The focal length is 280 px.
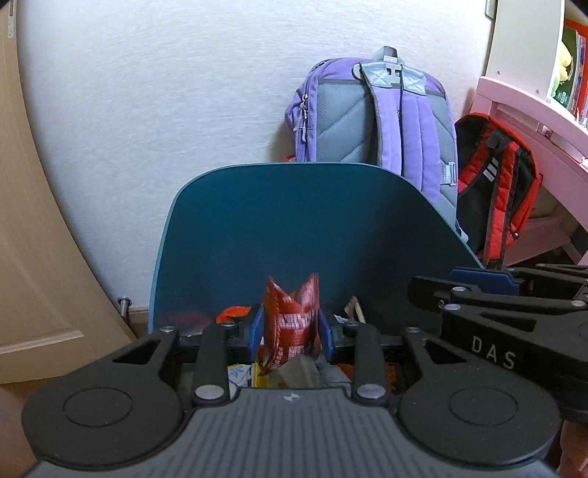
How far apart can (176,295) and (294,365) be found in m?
0.097

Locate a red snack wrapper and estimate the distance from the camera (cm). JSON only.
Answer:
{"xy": [290, 324], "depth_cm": 13.7}

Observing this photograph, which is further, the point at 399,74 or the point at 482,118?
the point at 482,118

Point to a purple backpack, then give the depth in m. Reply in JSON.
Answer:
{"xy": [371, 117], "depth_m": 0.394}

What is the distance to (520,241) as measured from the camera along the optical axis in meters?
0.856

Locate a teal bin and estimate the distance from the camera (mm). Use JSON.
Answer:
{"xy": [294, 228], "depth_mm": 302}

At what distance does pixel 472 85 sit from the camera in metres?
0.490

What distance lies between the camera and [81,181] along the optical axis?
1.481 ft

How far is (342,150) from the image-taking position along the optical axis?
1.366ft

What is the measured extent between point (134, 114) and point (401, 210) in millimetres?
471

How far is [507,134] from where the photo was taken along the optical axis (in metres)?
0.404

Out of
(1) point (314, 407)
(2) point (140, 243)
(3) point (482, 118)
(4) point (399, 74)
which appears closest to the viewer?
(1) point (314, 407)

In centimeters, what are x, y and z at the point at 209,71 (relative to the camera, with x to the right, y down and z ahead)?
(-14.0, -30.2, 39.5)

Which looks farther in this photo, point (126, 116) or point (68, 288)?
point (68, 288)

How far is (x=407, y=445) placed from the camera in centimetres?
4.0

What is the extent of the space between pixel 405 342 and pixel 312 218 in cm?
22.0

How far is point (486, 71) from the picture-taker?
447 mm

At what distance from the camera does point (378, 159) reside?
372 mm

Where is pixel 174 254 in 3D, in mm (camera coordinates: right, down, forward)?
(-83, 7, 184)

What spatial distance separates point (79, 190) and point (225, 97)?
373 millimetres
